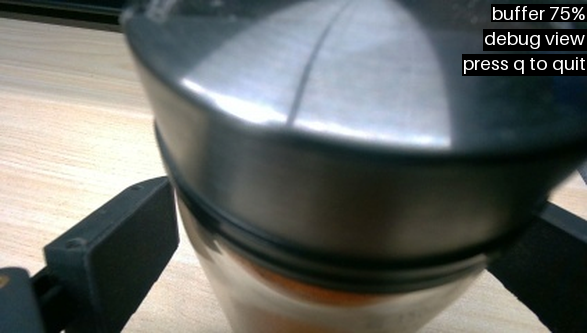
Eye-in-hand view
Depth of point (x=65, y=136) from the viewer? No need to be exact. 26 cm
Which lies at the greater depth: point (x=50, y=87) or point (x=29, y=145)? point (x=50, y=87)
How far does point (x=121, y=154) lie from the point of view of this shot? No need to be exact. 25 cm
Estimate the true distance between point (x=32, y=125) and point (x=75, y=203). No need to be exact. 11 cm
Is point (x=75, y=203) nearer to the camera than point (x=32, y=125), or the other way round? point (x=75, y=203)
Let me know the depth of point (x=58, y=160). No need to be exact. 24 cm
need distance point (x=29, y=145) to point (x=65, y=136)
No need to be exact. 3 cm
